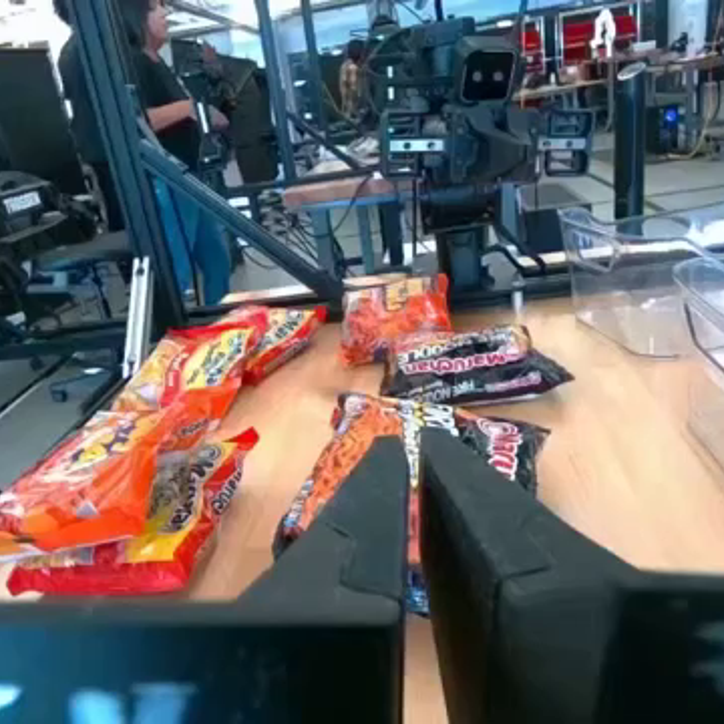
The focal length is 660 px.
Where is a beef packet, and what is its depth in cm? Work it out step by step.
Position in the image: (457, 369)
Edges: (385, 374), (549, 359)
Size in pixels = √((549 − 385)² + (374 − 359)²) = 165 px
Physical size ≈ 13.0 cm
Distance from the camera = focal length × physical size / size in pixels = 660 × 13.0 / 165 = 52.0 cm
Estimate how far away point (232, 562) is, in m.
0.382
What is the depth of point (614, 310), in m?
0.599
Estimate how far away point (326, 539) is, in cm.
6.9
